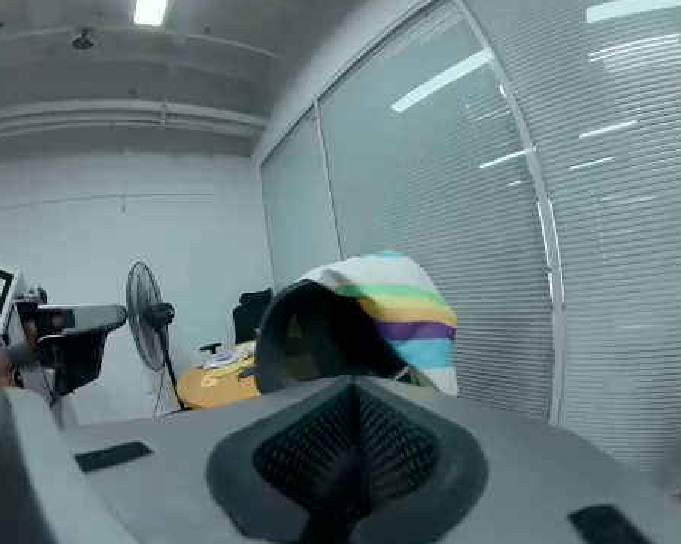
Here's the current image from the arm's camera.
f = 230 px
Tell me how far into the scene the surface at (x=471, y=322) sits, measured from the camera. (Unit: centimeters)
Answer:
84.1cm.
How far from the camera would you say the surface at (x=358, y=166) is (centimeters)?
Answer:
119.8cm.
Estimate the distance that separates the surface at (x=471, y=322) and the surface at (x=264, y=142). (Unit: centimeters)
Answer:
234.8cm.
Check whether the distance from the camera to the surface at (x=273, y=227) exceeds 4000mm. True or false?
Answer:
False.
